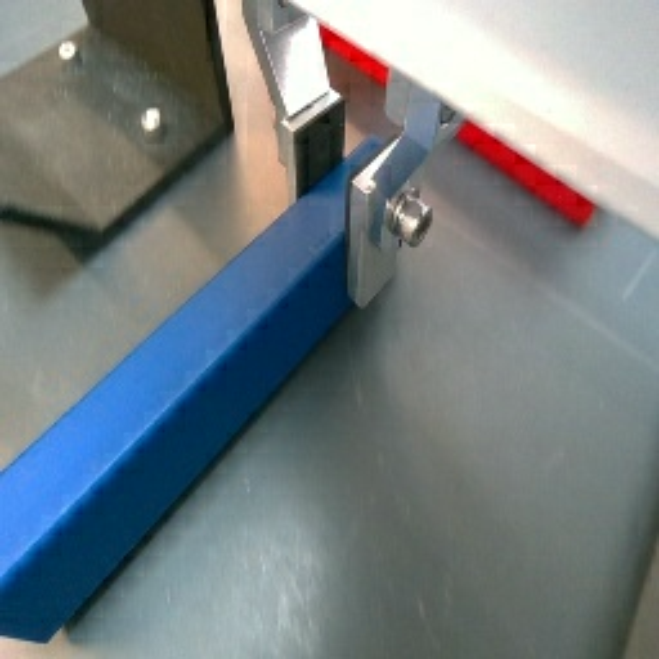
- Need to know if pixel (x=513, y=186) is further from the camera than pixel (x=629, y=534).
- yes
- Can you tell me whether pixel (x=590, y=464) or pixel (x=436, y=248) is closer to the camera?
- pixel (x=590, y=464)
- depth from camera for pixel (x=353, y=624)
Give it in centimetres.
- 11.3 centimeters
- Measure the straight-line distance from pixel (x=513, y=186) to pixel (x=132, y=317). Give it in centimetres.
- 17.4 centimeters
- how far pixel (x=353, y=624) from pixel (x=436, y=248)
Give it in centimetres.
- 11.3 centimeters
